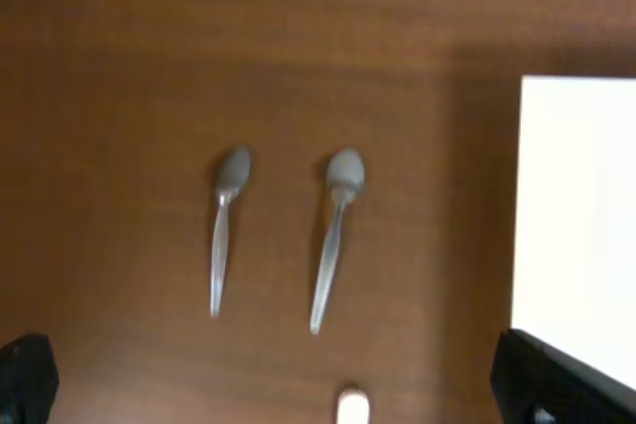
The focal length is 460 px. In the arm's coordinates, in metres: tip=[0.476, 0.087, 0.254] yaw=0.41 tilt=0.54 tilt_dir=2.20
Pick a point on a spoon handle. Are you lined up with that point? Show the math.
Spoon handle: pixel (221, 232)
Going straight down, the gripper lands at: (320, 262)
Offset right in the image ≈ -0.077 m
Offset up in the image ≈ 0.021 m
Image right, in the arm's axes = (cos(yaw), sin(yaw)) = (cos(0.41), sin(0.41)) = (0.917, 0.399)
Image up, in the arm's axes = (-sin(yaw), cos(yaw)) = (-0.399, 0.917)
Move = offset right × image right + offset up × image up = -0.077 × (0.917, 0.399) + 0.021 × (-0.399, 0.917) = (-0.079, -0.011) m
Goal = tip + move = (0.476, 0.087) + (-0.079, -0.011) = (0.397, 0.076) m
Distance to move = √((-0.079)² + (-0.011)²) = 0.080 m
Lined up (within 0.02 m)? 0.080 ≥ 0.02, so no
